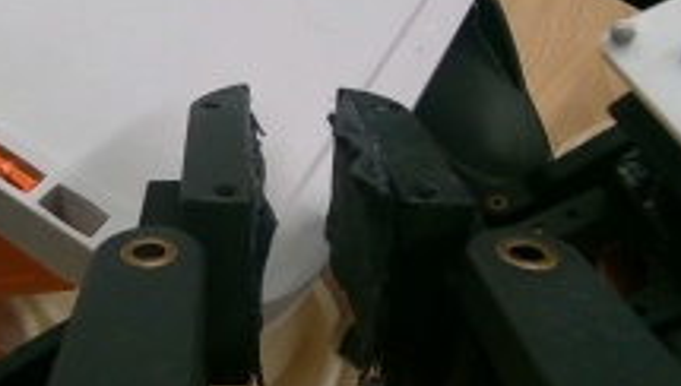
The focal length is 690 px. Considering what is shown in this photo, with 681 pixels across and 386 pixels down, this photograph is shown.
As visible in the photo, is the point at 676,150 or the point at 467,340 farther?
the point at 676,150

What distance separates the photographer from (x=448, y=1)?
0.17 m

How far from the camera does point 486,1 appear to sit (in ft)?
1.37

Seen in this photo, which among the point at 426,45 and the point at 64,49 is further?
the point at 426,45

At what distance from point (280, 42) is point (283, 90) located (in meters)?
0.01

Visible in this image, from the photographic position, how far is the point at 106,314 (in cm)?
6.2

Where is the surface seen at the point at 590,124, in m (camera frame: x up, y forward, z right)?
(0.043, 0.446, 0.149)

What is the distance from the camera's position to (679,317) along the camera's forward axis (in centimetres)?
19.4

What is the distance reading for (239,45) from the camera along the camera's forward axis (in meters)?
0.14

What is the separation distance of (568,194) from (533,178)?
0.01 m

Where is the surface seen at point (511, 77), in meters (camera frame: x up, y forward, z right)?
(0.066, 0.402, 0.094)

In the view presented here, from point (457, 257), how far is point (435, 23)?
0.10 metres

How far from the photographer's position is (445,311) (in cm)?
8.5

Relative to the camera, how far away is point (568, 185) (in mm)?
223

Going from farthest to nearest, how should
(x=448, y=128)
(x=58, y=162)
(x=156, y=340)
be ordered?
(x=448, y=128)
(x=58, y=162)
(x=156, y=340)

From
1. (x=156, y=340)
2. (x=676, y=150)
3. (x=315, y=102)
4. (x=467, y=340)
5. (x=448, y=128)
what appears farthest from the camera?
(x=448, y=128)

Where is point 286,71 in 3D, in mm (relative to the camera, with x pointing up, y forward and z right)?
(26, 143, -11)

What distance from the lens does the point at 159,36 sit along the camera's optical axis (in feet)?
0.45

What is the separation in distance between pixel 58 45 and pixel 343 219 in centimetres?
6.8

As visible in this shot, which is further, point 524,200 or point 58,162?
point 524,200

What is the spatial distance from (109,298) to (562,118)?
16.15 inches

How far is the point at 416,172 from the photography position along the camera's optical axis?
8.4 centimetres

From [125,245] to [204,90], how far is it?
0.217 feet
